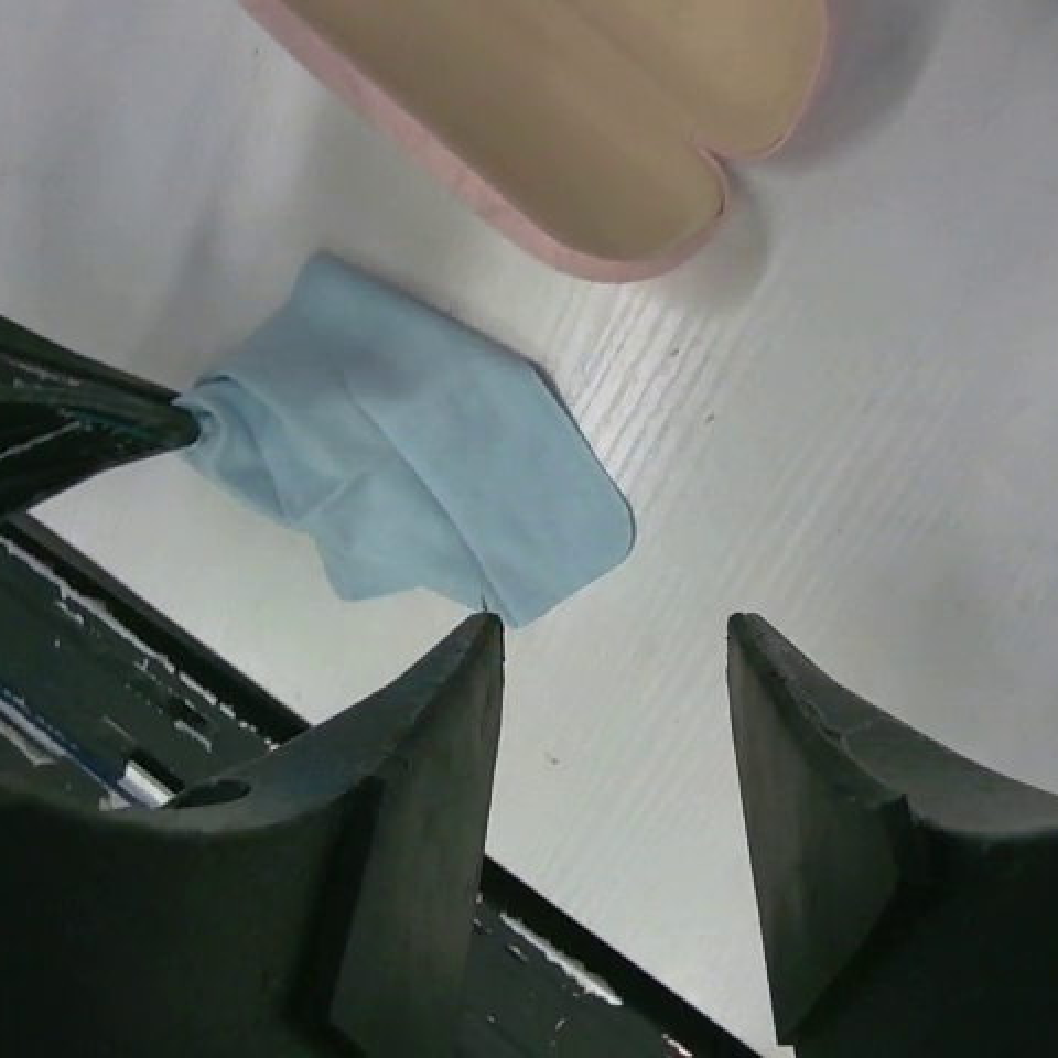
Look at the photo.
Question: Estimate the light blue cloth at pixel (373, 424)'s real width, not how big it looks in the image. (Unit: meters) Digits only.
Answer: 0.134

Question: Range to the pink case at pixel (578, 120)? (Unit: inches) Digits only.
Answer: 9.1

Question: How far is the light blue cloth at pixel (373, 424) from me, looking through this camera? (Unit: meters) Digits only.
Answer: 0.271

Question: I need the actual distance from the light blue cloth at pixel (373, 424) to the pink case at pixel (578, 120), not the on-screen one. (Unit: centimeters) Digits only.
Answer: 11.0

